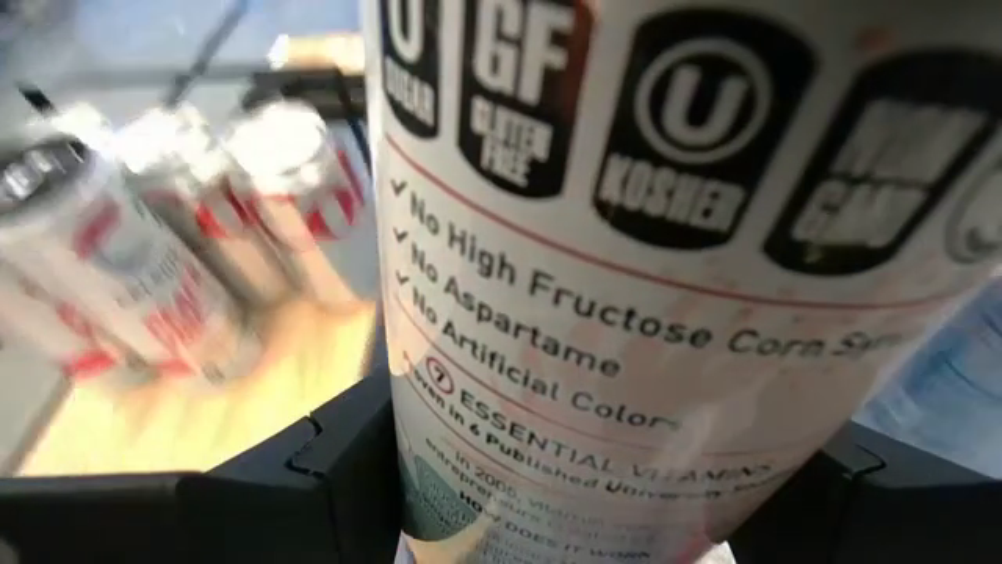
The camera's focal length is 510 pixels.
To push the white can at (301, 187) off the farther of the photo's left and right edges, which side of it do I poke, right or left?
Left
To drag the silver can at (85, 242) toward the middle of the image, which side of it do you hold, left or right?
Right
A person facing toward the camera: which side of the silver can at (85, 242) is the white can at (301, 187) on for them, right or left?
Left
